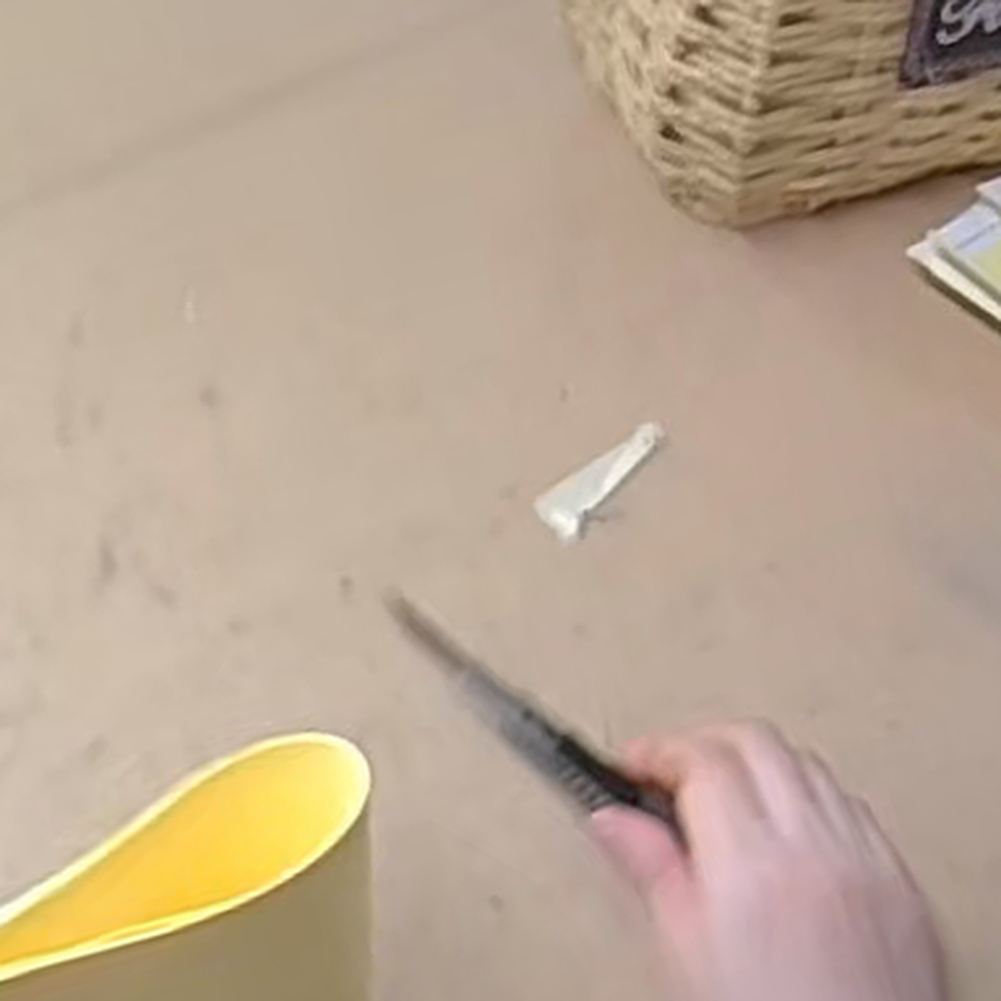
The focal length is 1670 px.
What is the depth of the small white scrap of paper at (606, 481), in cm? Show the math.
Edge pixels: (658, 423), (551, 532)
True span ≈ 5.4 cm
Apparent span = √((658 − 551)² + (532 − 423)²) = 153 px
Distance from the camera = focal length × true span ÷ apparent span = 1670 × 5.4 ÷ 153 = 58.9 cm
